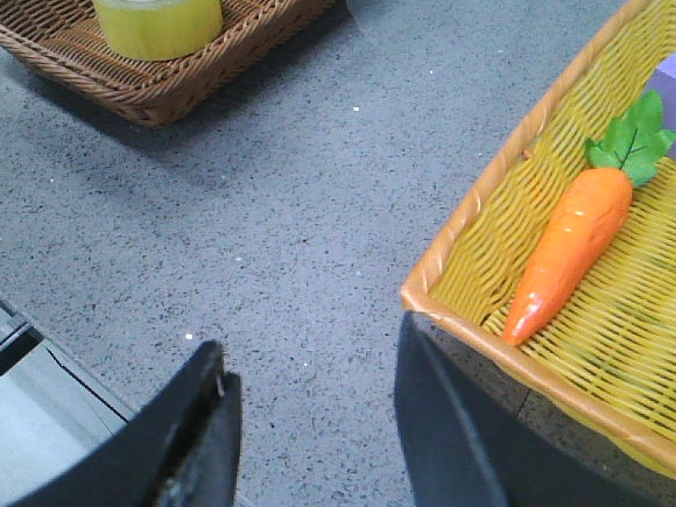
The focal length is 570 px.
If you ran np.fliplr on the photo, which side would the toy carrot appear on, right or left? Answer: left
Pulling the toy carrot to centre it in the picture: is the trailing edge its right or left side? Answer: right
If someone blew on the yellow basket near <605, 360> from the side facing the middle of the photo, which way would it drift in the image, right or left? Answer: right
